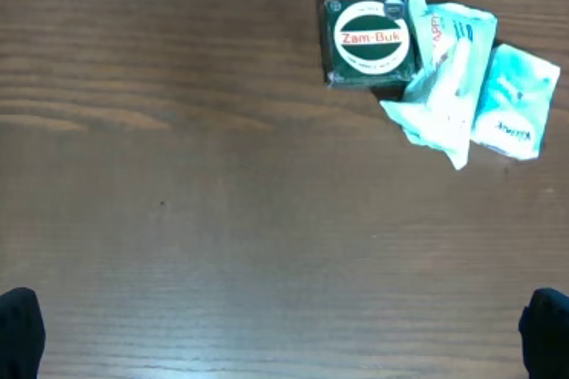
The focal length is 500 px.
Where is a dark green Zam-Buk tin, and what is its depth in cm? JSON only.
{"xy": [367, 42], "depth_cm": 36.1}
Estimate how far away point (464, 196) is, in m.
0.376
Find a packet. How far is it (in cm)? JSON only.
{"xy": [523, 75], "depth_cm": 36.4}
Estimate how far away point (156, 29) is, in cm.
37.3
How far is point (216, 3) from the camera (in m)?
0.381
